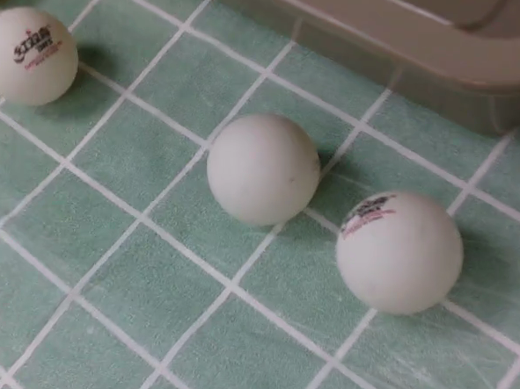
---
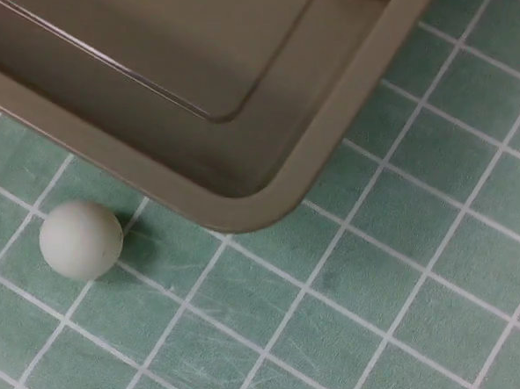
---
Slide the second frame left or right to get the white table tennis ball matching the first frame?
right
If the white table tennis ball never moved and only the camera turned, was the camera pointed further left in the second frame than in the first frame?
no
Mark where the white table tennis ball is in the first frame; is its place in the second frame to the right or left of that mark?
left
